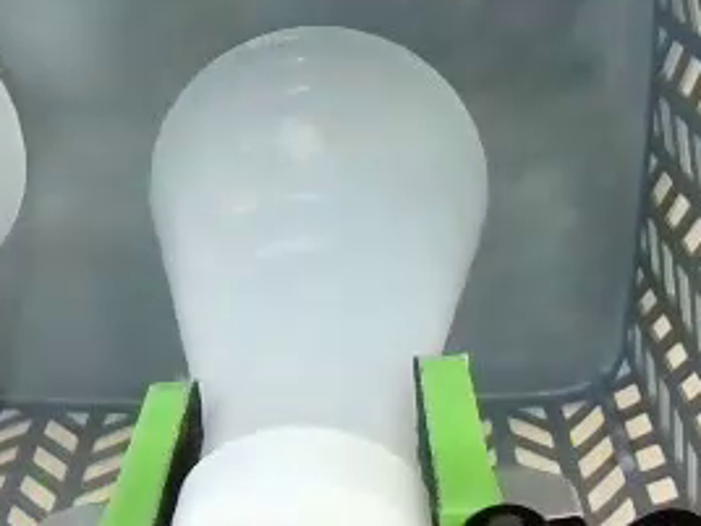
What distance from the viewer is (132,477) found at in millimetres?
124

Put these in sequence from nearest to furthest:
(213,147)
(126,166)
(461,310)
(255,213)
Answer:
1. (255,213)
2. (213,147)
3. (126,166)
4. (461,310)

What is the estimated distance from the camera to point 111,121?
239mm

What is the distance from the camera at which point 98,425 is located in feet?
0.93

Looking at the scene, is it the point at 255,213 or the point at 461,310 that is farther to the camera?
the point at 461,310

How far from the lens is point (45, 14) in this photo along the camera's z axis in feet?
0.74

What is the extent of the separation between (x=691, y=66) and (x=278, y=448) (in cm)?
14.1

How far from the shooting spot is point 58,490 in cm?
25.7

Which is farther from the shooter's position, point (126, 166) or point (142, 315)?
point (142, 315)

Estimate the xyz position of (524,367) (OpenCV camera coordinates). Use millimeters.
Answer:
(52, 31, 278)

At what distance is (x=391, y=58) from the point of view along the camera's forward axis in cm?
22.1

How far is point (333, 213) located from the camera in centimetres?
17.2

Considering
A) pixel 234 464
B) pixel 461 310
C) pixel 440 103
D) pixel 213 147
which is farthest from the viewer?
pixel 461 310

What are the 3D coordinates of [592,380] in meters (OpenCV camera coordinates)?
(0.073, 0.036, 0.279)

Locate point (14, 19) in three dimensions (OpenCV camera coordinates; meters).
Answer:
(-0.085, -0.062, 0.226)

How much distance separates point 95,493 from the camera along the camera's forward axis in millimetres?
257

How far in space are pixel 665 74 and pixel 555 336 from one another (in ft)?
0.28

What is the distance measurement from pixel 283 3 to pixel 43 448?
0.15 m

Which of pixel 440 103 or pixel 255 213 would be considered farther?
pixel 440 103

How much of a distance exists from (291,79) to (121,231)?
76mm

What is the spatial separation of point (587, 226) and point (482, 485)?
14.9 cm

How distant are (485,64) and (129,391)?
14.5cm

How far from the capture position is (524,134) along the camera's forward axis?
241 millimetres
